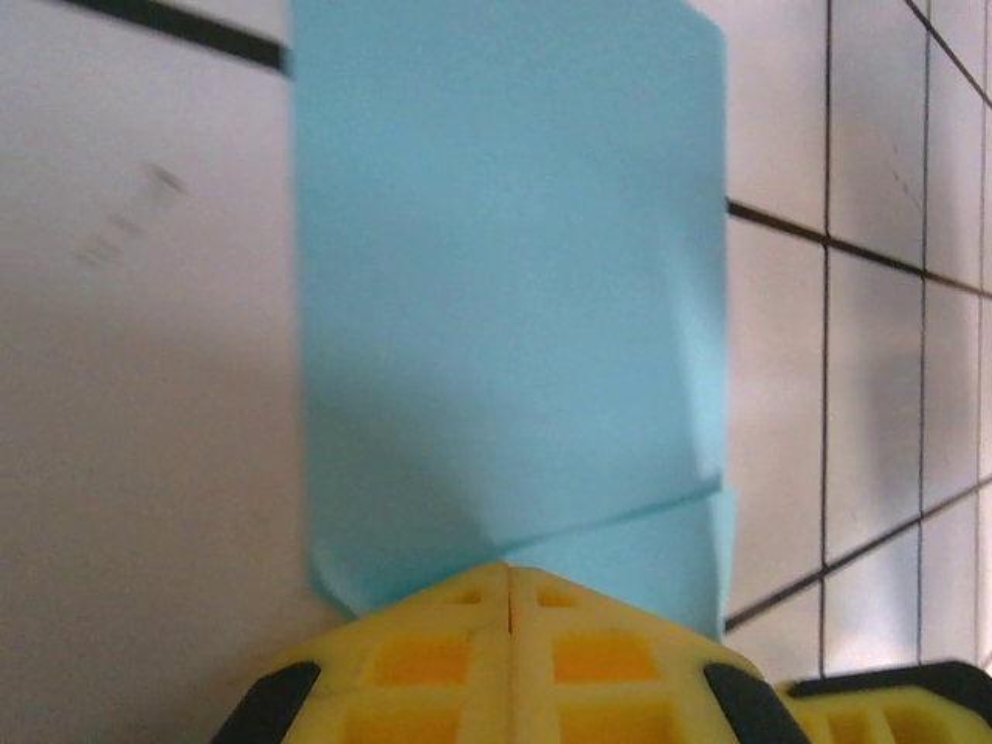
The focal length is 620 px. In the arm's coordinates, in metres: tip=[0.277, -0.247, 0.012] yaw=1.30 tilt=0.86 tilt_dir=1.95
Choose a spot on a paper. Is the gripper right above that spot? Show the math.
Paper: at (512, 281)
Where the gripper would land: (485, 592)
Offset right in the image ≈ 0.004 m
Offset up in the image ≈ 0.049 m
Image right, in the arm's axes = (cos(yaw), sin(yaw)) = (cos(1.30), sin(1.30)) = (0.267, 0.964)
Image up, in the arm's axes = (-sin(yaw), cos(yaw)) = (-0.964, 0.267)
Move = offset right * image right + offset up * image up = 0.004 * (0.267, 0.964) + 0.049 * (-0.964, 0.267) = (-0.046, 0.017) m
Goal = tip + move = (0.277, -0.247) + (-0.046, 0.017) = (0.231, -0.230) m
Distance to move = sqrt((-0.046)^2 + 0.017^2) = 0.049 m
Lined up (within 0.02 m)? 0.049 >= 0.02, so no
